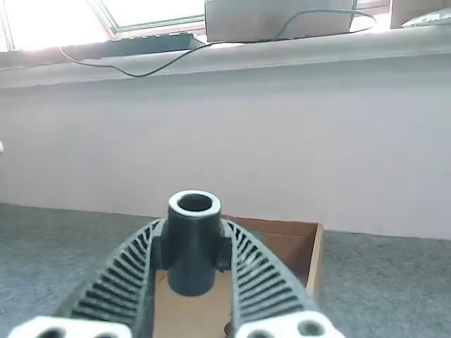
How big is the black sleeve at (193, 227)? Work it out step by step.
Real size ≈ 3.9 cm
Opposite edges: (180, 294), (201, 190)
Size in pixels = sqrt((201 - 180)^2 + (294 - 190)^2) = 106 px
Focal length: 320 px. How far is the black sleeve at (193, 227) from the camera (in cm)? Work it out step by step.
Depth = focal length * real size / size in pixels = 320 * 3.9 / 106 = 11.8 cm
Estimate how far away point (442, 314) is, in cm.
30.1
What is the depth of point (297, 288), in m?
0.09
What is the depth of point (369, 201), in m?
0.43
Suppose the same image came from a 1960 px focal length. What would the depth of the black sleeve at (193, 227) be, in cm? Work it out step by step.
Depth = focal length * real size / size in pixels = 1960 * 3.9 / 106 = 72.1 cm
